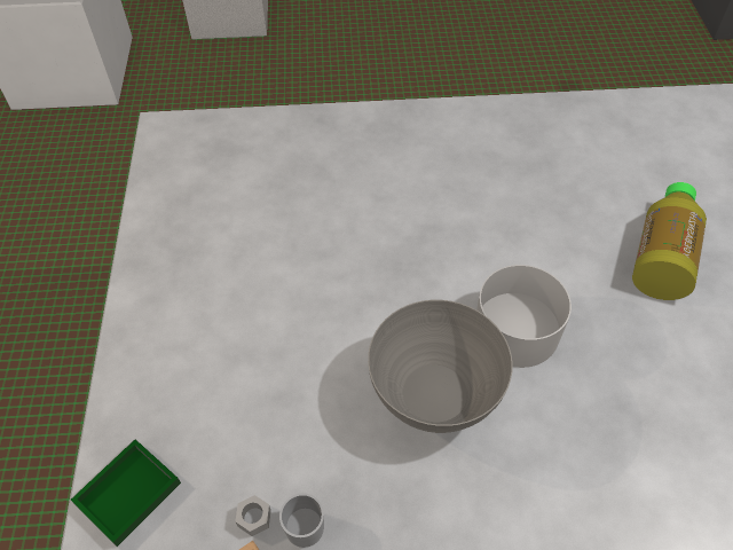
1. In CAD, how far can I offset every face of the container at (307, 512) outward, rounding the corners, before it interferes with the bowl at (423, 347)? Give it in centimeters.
9.1
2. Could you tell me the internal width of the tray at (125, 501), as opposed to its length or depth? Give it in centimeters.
4.7
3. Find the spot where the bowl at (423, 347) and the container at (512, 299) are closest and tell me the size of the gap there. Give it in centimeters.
0.6
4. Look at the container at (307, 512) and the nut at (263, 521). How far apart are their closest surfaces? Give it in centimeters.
1.3
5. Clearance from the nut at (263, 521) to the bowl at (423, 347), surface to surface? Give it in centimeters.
12.4
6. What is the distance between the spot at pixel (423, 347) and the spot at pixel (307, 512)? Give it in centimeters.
18.1
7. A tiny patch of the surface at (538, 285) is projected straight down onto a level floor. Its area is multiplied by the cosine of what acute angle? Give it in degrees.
89
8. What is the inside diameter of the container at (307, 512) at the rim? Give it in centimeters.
3.1
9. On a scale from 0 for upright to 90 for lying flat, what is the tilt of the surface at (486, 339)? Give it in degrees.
20
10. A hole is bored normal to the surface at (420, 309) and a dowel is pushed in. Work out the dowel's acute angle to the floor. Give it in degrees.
10
